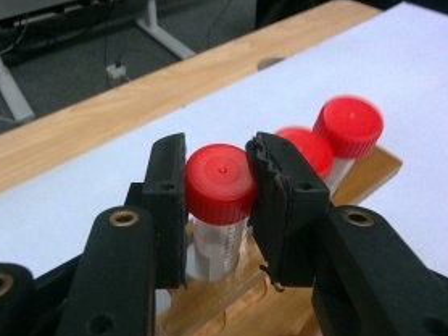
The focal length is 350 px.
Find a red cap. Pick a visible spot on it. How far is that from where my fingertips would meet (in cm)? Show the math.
Where the fingertips would meet: at (216, 175), depth ≈ 11.4 cm
Red cap: at (218, 178), depth ≈ 8.6 cm
Ahead = object depth − fingertip depth = 8.6 − 11.4 = -2.8 cm
Right of the fingertips ≈ -0.2 cm
Down from the fingertips ≈ -0.1 cm
Distance = √(ahead² + right² + down²) = √((-2.8)² + (-0.2)² + (-0.1)²) = 2.8 cm
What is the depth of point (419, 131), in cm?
30.9
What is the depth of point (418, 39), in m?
0.43
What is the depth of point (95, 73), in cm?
152.8
